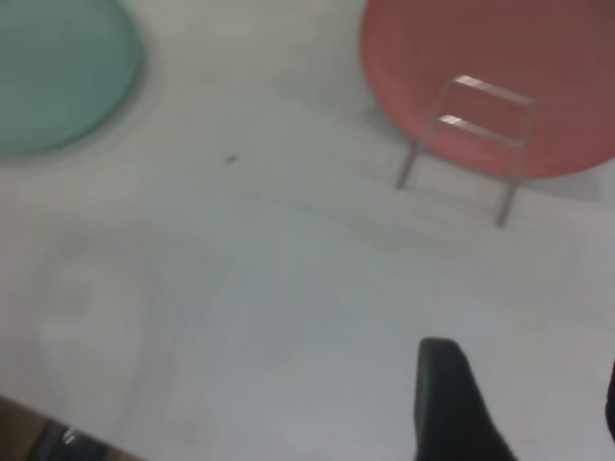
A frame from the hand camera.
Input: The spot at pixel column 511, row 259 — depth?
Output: 45.0cm
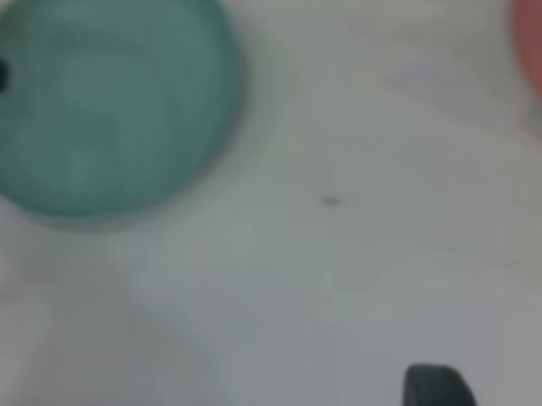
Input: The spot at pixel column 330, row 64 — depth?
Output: 54.6cm
